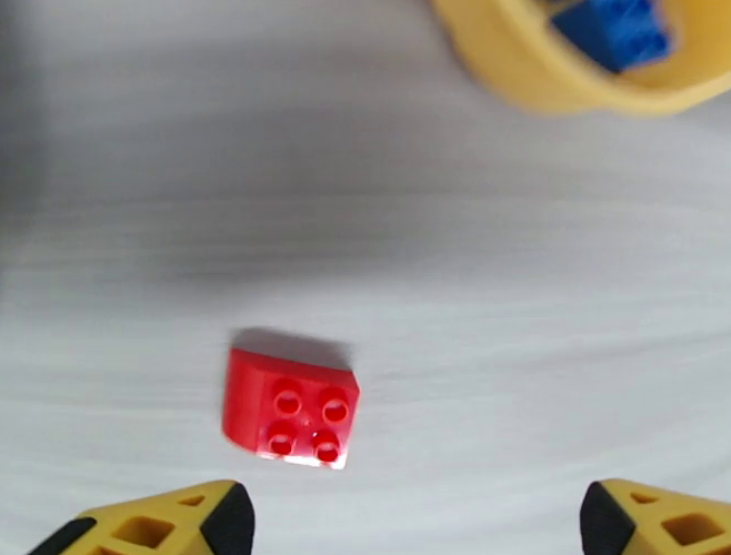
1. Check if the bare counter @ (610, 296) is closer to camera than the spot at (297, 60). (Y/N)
N
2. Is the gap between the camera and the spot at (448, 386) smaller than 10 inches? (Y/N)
Y
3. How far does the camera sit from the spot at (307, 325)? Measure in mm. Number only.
168
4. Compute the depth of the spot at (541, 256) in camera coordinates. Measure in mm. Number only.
179
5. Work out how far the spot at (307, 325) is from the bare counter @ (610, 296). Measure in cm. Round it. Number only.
13
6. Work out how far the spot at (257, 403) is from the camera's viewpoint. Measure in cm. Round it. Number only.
15
